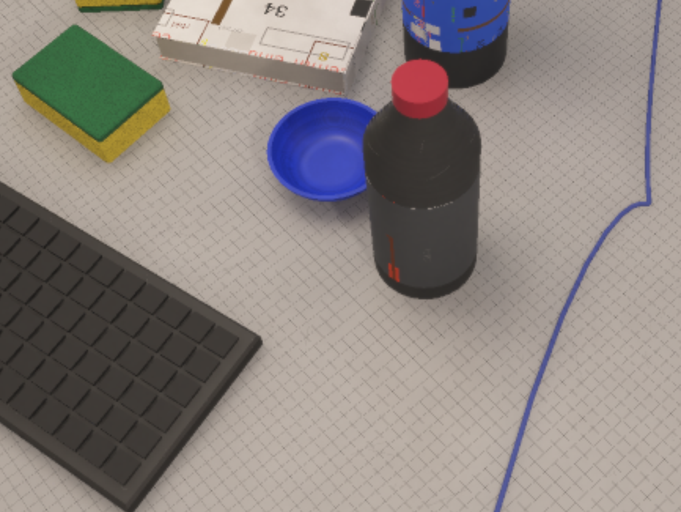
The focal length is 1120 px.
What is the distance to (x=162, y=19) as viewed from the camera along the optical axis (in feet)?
2.72

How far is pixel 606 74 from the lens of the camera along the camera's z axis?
80.2 centimetres

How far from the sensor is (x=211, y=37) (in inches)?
32.11

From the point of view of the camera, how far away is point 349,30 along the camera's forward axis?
2.651ft

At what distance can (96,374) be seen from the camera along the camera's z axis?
2.266 ft

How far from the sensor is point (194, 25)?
82.3cm

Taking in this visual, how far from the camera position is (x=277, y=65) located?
808 millimetres

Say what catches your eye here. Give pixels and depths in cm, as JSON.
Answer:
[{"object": "sponge", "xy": [92, 92], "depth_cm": 79.0}]

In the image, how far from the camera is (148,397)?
2.230 ft
